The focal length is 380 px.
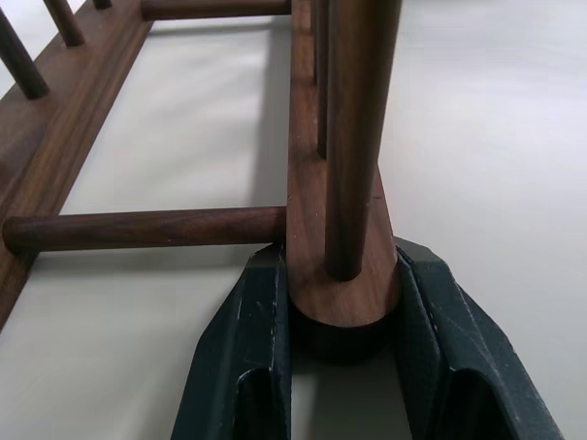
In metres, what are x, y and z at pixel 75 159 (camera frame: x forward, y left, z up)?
(0.132, 0.075, 0.021)

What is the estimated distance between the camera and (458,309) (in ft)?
0.22

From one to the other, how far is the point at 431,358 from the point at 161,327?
0.06 m

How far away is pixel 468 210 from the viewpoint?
10.8cm

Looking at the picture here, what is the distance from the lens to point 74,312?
97mm

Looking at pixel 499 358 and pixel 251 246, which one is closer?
pixel 499 358

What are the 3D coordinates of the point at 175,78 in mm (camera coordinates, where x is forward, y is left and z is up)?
(169, 52, 63)

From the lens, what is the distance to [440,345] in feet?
0.20

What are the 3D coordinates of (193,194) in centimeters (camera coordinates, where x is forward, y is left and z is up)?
(12.1, 3.1, 0.8)

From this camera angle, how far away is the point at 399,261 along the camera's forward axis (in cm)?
8.0

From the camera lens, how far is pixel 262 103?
0.15 m

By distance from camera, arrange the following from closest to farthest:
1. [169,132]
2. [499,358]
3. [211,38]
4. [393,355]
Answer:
[499,358] → [393,355] → [169,132] → [211,38]

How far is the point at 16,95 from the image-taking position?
0.14 meters

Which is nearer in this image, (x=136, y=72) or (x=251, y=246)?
(x=251, y=246)

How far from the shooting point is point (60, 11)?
147mm

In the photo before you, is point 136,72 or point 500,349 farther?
point 136,72

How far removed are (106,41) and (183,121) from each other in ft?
0.17

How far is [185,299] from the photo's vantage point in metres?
0.10

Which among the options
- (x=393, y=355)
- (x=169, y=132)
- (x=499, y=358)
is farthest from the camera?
(x=169, y=132)

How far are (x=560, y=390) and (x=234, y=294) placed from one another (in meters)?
0.07

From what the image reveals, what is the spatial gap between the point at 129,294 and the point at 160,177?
4.4cm

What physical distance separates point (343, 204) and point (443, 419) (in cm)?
4.0

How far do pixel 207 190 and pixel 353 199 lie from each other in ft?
0.23
